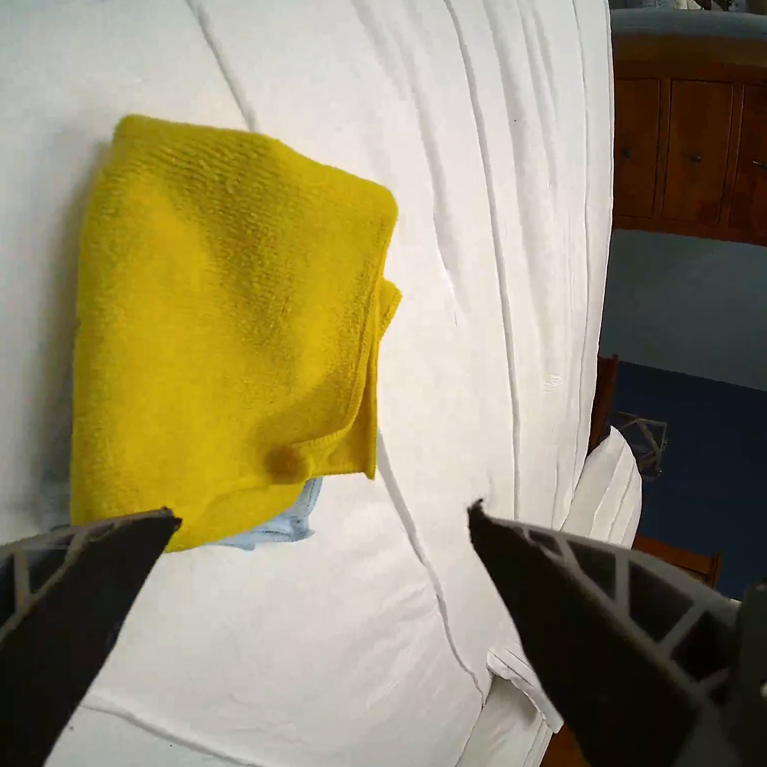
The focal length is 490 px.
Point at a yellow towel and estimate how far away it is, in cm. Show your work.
Location: (235, 298)
Endpoints: (199, 544), (259, 135)
Apparent size = √((259 − 199)² + (544 − 135)²) = 413 px
Physical size ≈ 14.7 cm
Depth = focal length × physical size / apparent size = 490 × 14.7 / 413 = 17.4 cm
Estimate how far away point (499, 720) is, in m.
1.020
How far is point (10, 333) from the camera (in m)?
0.147
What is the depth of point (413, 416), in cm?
37.6
